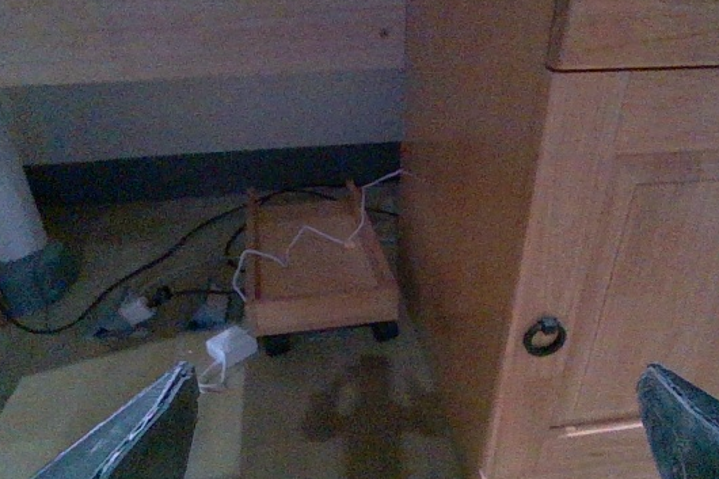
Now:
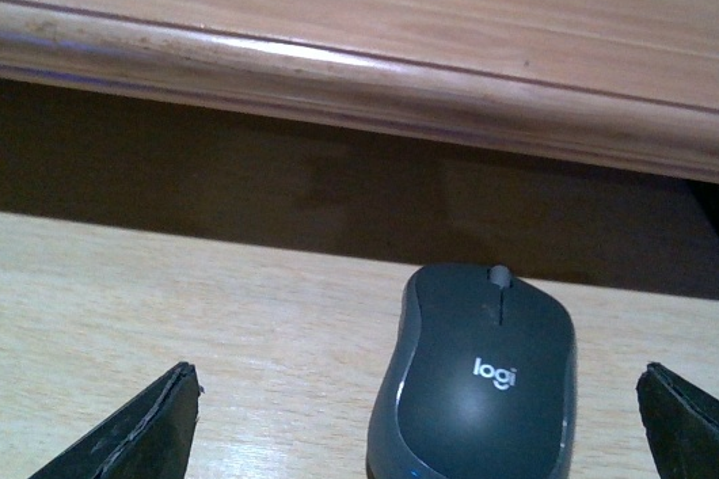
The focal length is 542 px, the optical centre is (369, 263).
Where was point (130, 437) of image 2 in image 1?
on the gripper
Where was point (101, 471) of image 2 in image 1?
on the gripper
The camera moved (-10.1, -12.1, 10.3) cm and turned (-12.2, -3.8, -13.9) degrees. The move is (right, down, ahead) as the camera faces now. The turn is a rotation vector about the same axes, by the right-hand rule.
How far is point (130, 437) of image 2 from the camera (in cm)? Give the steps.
Same point in image 1: it moves with the camera, so can't triangulate
Estimated depth ~ 7.8 cm
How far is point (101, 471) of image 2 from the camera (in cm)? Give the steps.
Same point in image 1: it moves with the camera, so can't triangulate
Estimated depth ~ 7.1 cm
